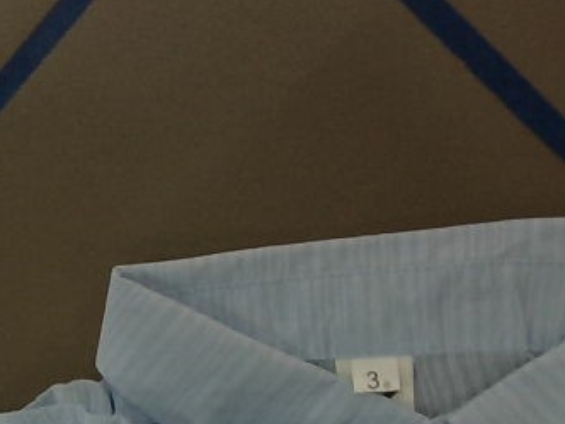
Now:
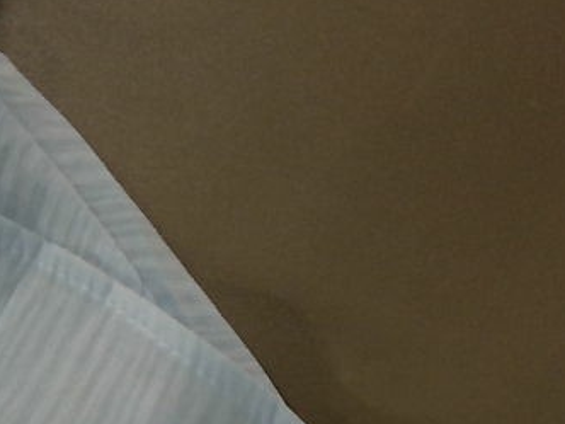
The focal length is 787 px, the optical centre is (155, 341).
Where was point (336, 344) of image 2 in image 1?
out of view
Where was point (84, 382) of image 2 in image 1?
out of view
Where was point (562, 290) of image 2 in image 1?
out of view
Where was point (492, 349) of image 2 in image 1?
out of view
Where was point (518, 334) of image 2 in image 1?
out of view
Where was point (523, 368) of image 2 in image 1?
out of view
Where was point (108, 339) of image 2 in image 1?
out of view
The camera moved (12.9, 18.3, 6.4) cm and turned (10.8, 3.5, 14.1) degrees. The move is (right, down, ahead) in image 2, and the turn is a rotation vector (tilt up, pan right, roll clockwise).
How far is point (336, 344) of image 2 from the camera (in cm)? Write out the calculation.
Match in image 1: out of view, so can't triangulate
Depth ≈ 18.4 cm
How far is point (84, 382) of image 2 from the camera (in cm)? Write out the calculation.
Match in image 1: out of view, so can't triangulate
Depth ≈ 18.4 cm
